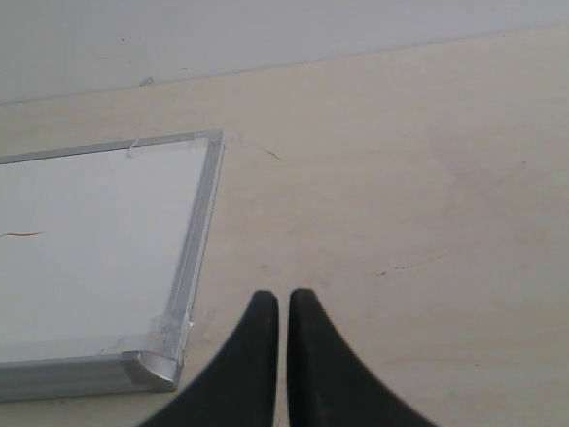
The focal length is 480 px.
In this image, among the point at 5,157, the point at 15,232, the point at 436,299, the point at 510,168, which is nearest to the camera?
the point at 436,299

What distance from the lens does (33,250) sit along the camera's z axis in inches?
16.59

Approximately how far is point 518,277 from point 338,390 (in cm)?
28.9

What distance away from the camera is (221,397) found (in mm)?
72

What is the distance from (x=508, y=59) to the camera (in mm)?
560

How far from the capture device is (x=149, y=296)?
360 millimetres

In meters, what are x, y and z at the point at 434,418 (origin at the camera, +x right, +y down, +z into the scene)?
(0.080, 0.110, 0.263)

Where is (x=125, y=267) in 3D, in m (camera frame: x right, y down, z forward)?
(-0.127, 0.043, 0.387)

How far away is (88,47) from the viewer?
2.100 ft

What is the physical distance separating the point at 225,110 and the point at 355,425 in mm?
535

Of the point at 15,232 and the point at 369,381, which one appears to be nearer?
the point at 369,381

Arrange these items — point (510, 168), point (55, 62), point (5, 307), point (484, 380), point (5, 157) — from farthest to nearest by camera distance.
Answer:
point (55, 62), point (5, 157), point (510, 168), point (5, 307), point (484, 380)

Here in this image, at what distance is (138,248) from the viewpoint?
0.402 m

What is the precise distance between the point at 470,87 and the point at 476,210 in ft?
0.686

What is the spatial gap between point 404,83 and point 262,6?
0.207 meters

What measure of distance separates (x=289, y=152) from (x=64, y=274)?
0.231 metres

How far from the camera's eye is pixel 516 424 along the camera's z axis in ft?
0.834

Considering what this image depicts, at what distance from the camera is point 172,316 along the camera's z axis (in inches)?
13.43

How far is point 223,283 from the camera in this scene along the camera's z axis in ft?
1.180

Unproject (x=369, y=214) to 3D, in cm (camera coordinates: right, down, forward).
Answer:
(6.9, 0.1, 39.2)

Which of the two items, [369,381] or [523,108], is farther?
[523,108]

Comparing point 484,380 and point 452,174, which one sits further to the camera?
point 452,174

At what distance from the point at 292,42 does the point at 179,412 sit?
2.035 feet
